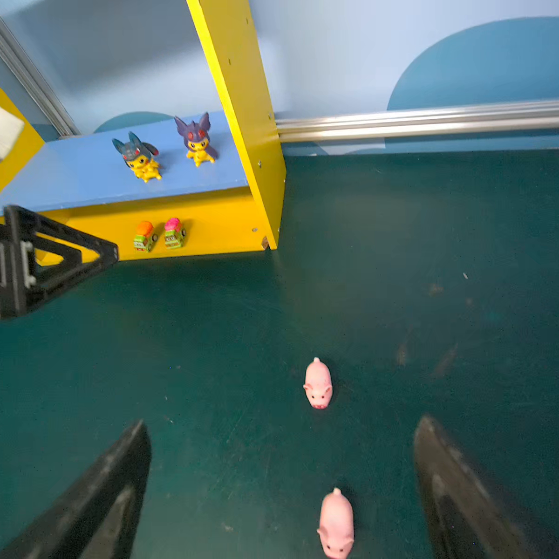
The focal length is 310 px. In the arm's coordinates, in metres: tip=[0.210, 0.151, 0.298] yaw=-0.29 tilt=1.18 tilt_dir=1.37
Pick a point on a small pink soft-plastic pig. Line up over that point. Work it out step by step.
Small pink soft-plastic pig: at (319, 389)
Going straight down, the gripper lands at: (338, 516)
Error right in the picture ≈ -0.006 m
Error up in the picture ≈ 0.112 m
Picture right, in the arm's axes = (cos(yaw), sin(yaw)) = (cos(-0.29), sin(-0.29)) = (0.958, -0.286)
Picture up, in the arm's axes = (-sin(yaw), cos(yaw)) = (0.286, 0.958)
Move = error right × picture right + error up × picture up = -0.006 × (0.958, -0.286) + 0.112 × (0.286, 0.958) = (0.026, 0.109) m
New position = tip + move = (0.210, 0.151) + (0.026, 0.109) = (0.236, 0.260) m
Distance to move = √(0.026² + 0.109²) = 0.112 m
Already lined up (within 0.02 m)? 0.112 ≥ 0.02, so no
